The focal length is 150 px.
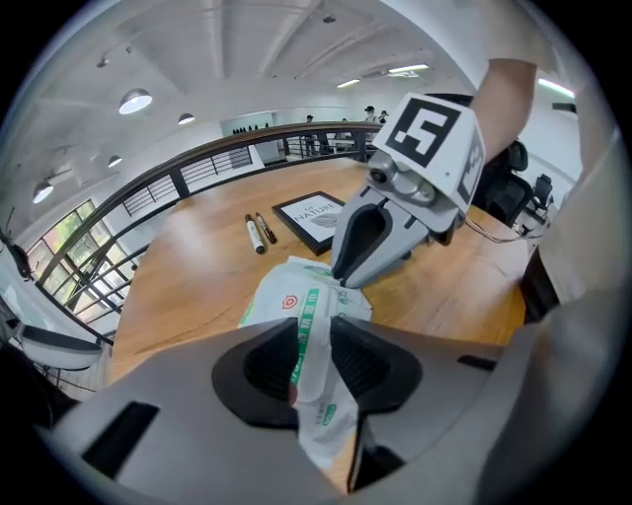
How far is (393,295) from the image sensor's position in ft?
0.596

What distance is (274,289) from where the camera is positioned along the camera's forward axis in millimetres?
155

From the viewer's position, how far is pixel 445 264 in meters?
0.211

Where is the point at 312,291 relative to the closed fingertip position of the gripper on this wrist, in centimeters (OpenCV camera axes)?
(-1.1, -1.0, 3.6)

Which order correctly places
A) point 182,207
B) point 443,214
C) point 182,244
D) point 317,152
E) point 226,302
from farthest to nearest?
point 317,152 > point 182,207 > point 182,244 > point 226,302 > point 443,214

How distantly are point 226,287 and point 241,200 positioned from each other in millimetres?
352

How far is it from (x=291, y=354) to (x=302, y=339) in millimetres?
27

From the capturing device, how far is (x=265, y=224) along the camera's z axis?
1.054ft

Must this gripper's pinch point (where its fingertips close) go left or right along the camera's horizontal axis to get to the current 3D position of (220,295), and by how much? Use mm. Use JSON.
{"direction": "left", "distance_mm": 150}

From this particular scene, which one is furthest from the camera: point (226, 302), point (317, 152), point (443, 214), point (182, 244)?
point (317, 152)

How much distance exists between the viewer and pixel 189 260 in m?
0.255

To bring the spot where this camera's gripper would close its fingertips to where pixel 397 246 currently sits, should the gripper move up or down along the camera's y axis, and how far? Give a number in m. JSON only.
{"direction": "up", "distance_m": 0.055}

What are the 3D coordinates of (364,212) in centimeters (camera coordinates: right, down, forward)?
(5.6, -4.0, 16.1)

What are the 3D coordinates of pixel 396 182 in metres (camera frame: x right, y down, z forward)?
(0.075, -0.061, 0.122)

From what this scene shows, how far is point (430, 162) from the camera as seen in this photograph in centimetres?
8.8

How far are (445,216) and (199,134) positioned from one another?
22.996ft

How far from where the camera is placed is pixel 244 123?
14.861ft

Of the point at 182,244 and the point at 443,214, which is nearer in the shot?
the point at 443,214

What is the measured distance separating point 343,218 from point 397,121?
119mm

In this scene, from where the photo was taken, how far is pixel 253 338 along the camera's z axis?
66 millimetres

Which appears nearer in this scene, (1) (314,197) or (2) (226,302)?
(2) (226,302)

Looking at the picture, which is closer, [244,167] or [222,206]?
[222,206]

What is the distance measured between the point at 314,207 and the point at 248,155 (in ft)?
21.930

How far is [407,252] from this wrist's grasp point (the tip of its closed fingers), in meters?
0.093

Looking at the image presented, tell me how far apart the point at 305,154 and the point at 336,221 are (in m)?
5.602

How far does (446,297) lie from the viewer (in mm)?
167

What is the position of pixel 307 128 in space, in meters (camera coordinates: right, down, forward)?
(-0.049, -0.743, 0.779)
